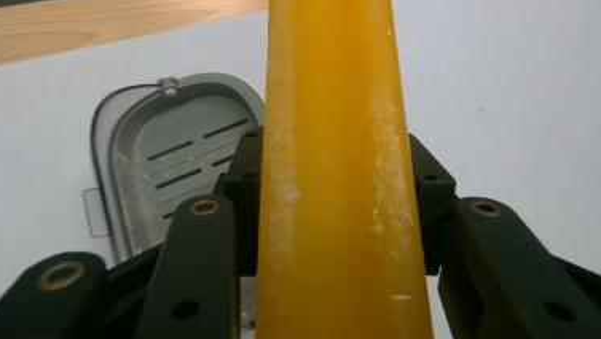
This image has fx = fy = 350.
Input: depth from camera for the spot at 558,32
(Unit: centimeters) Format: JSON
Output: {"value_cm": 30.7}
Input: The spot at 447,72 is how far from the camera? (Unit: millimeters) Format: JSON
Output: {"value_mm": 271}
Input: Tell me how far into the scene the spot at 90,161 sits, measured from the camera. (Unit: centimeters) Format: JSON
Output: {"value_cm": 20.0}
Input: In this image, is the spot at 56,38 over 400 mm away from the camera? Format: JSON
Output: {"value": false}
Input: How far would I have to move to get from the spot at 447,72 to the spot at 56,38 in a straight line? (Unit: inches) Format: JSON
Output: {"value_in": 11.5}
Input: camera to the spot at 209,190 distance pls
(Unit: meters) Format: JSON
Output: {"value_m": 0.176}
